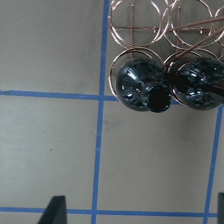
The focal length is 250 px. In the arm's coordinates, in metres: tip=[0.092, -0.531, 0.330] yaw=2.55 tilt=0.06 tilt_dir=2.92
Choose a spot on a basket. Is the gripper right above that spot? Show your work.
Basket: at (142, 11)
Where the gripper would land: (118, 122)
Gap right in the picture ≈ 0.048 m
Gap up in the picture ≈ 0.208 m
Picture right, in the arm's axes = (cos(yaw), sin(yaw)) = (cos(2.55), sin(2.55)) = (-0.830, 0.558)
Picture up, in the arm's axes = (-sin(yaw), cos(yaw)) = (-0.558, -0.830)
Move = gap right × picture right + gap up × picture up = 0.048 × (-0.830, 0.558) + 0.208 × (-0.558, -0.830) = (-0.156, -0.146) m
New position = tip + move = (0.092, -0.531) + (-0.156, -0.146) = (-0.064, -0.677) m
Length of the move = √((-0.156)² + (-0.146)²) = 0.214 m
Lined up (within 0.02 m)? 0.214 ≥ 0.02, so no
